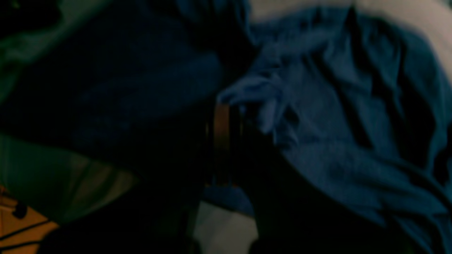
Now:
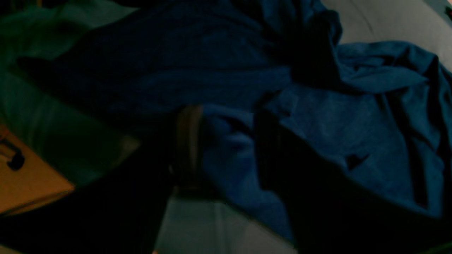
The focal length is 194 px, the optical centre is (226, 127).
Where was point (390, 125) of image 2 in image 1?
[319, 81]
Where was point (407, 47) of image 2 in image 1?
[318, 7]
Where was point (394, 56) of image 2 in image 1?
[308, 19]
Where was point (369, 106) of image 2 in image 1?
[297, 69]
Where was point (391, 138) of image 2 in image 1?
[323, 92]
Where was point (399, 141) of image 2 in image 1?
[330, 94]
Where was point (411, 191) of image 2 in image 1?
[351, 136]
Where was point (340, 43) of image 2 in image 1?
[259, 19]
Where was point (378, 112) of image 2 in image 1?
[307, 72]
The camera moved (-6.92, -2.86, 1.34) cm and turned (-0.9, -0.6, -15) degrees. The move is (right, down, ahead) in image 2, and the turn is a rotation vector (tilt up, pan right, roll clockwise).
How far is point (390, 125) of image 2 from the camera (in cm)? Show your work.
Same point in image 1: (319, 81)
Lens distortion: small
Corrected for the turn = (319, 81) rotated by (0.9, 0.6, 15) degrees = (331, 104)
Parallax in x = 331 - 390 = -59 px
Pixels from centre = 331 - 226 = 105 px
Depth = (focal length × move right - pixels from centre × move ahead) / parallax = (194 × (-6.92) - 105 × 1.34) / (-59) = (-1342.48 - 140.7) / (-59) = -1483.18 / (-59) = 25.1 cm
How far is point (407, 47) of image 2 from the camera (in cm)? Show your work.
Same point in image 1: (318, 7)
Lens distortion: small
Corrected for the turn = (318, 7) rotated by (0.9, 0.6, 15) degrees = (350, 31)
Parallax in x = 350 - 407 = -57 px
Pixels from centre = 350 - 226 = 124 px
Depth = (focal length × move right - pixels from centre × move ahead) / parallax = (194 × (-6.92) - 124 × 1.34) / (-57) = (-1342.48 - 166.16) / (-57) = -1508.64 / (-57) = 26.5 cm
